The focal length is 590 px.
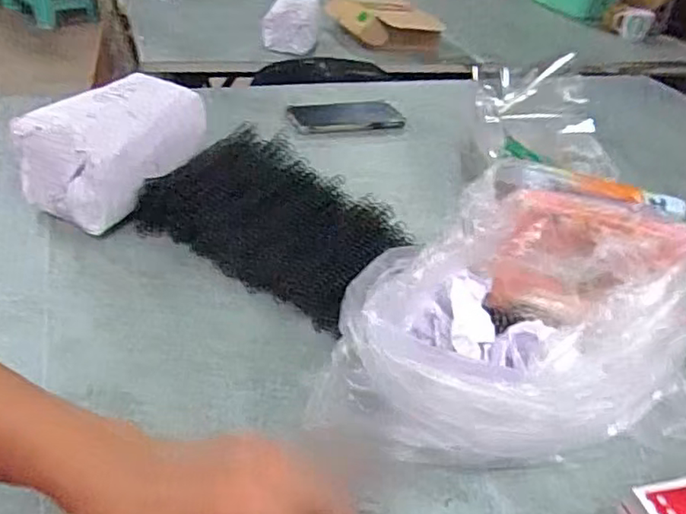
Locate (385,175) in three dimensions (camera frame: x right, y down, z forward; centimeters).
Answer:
(5.9, -11.2, 81.3)

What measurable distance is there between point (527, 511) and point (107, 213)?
1.502ft

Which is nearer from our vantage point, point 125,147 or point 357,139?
point 125,147

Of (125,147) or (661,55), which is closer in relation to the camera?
(125,147)

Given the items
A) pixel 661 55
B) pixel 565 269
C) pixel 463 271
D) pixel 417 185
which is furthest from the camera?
pixel 661 55

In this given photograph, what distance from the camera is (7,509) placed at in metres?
0.37

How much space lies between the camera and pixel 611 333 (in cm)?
42.5

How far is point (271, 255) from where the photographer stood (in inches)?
23.70

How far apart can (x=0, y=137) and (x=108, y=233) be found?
38.1 centimetres

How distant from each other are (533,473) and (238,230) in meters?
0.36

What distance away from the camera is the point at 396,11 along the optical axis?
1777mm

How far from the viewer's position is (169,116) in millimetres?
646

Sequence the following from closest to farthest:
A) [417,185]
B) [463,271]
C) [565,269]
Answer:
1. [463,271]
2. [565,269]
3. [417,185]

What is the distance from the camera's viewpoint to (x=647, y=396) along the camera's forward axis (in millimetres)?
413

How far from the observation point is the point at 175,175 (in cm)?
62.7

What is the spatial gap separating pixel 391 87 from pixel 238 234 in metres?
0.59

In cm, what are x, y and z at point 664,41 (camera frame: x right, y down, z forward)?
(129.7, -87.0, 239.1)

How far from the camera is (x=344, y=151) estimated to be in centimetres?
85.7

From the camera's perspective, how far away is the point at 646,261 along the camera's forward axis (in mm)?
487

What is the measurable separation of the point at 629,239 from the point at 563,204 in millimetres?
62

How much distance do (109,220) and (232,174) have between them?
0.448 feet

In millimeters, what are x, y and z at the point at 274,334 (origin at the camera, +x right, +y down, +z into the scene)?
(-60, 68, 516)

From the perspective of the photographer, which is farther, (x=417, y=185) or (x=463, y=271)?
(x=417, y=185)
